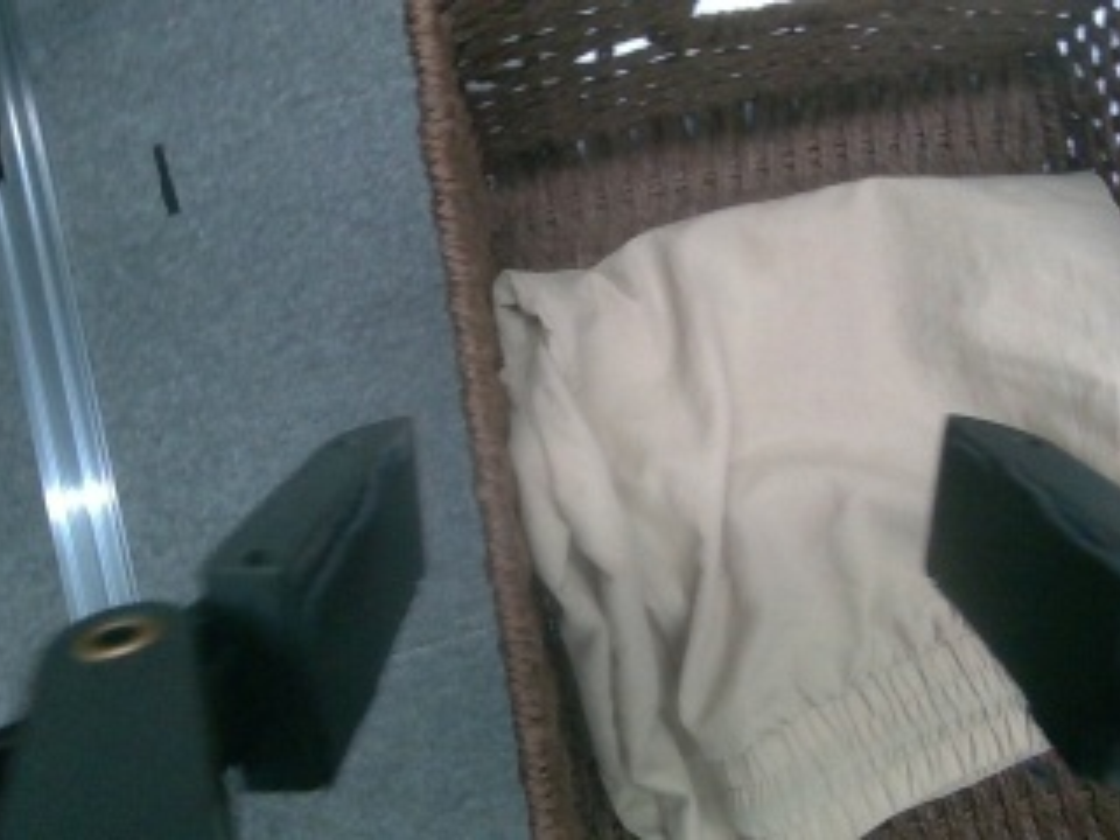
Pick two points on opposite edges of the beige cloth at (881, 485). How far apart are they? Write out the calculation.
Real size ≈ 23.2 cm
Edge pixels: (796, 196), (968, 780)
Size in the image = √((968 − 796)² + (780 − 196)²) = 609 px
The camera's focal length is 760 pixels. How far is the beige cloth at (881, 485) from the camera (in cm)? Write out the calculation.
Depth = focal length × real size ÷ size in the image = 760 × 23.2 ÷ 609 = 29.0 cm
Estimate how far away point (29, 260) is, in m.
1.018
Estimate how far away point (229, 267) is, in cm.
102.5
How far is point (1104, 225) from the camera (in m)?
0.282
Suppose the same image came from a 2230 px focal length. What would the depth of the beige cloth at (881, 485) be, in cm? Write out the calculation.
Depth = focal length × real size ÷ size in the image = 2230 × 23.2 ÷ 609 = 85.0 cm
